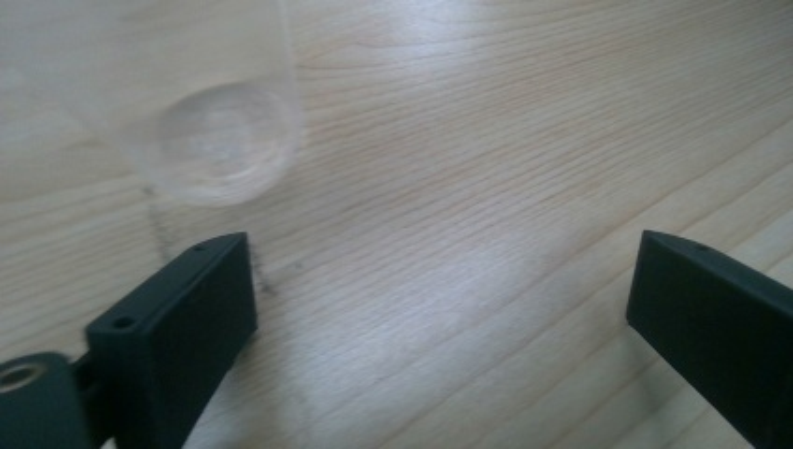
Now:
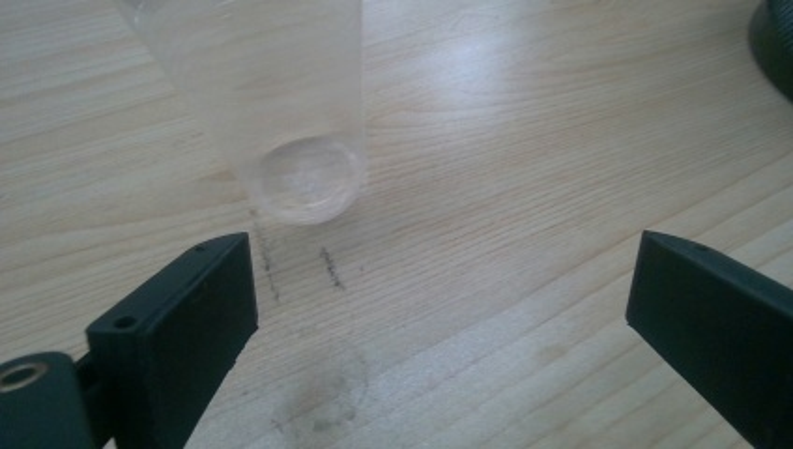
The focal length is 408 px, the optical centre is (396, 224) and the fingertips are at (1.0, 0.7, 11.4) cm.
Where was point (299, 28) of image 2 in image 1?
out of view
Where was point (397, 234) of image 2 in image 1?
[347, 215]
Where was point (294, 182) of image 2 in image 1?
[205, 146]
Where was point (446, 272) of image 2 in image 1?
[413, 264]
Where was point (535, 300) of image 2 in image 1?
[531, 298]
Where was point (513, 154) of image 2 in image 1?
[497, 101]
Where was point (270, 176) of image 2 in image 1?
[171, 140]
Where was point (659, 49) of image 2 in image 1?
out of view
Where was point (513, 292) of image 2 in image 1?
[502, 289]
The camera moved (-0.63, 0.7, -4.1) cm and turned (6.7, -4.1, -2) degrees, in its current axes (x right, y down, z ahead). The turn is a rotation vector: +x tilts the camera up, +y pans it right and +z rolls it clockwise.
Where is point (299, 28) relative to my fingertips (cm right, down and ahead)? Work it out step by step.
In image 1: out of view, so can't triangulate
Depth: about 11.8 cm
Right of the camera = (x - centre x) * depth / focal length = (299 - 396) * 11.8 / 408 = -2.8 cm
Down from the camera = (y - centre y) * depth / focal length = (28 - 224) * 11.8 / 408 = -5.7 cm
Offset = (right, down, depth) - fingertips = (-2.8, -5.7, 11.8) - (1.0, 0.7, 11.4) = (-3.8, -6.4, 0.4) cm
Between the fingers? no
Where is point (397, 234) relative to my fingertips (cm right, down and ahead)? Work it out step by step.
In image 1: (347, 215)
Lens distortion: small
With the camera's turn undone = (347, 215) rotated by (-6.7, 4.1, 2) degrees = (376, 262)
Parallax in y = 262 - 234 = 28 px
Pixels from centre = 262 - 224 = 38 px
Depth = (focal length * move down - pixels from centre * move ahead) / parallax = (408 * 0.7 - 38 * (-4.1)) / 28 = (285.6 - (-155.8)) / 28 = 441.4 / 28 = 15.8 cm
Right of the camera = (x - centre x) * depth / focal length = (397 - 396) * 15.8 / 408 = 0.0 cm
Down from the camera = (y - centre y) * depth / focal length = (234 - 224) * 15.8 / 408 = 0.4 cm
Offset = (right, down, depth) - fingertips = (0.0, 0.4, 15.8) - (1.0, 0.7, 11.4) = (-1.0, -0.3, 4.4) cm
Between the fingers? no
